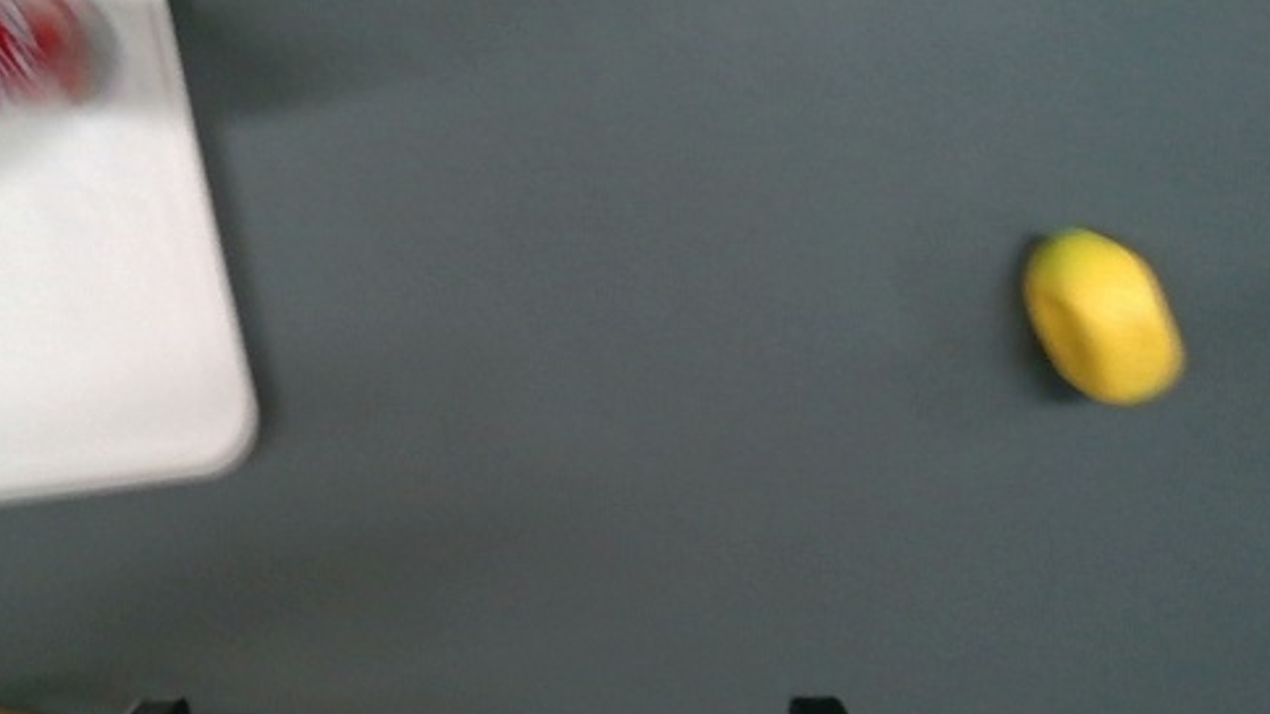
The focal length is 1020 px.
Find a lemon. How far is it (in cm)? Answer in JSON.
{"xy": [1098, 311], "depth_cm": 43.6}
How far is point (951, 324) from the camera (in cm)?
48.4
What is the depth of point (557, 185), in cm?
46.0
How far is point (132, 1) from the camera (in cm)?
43.2
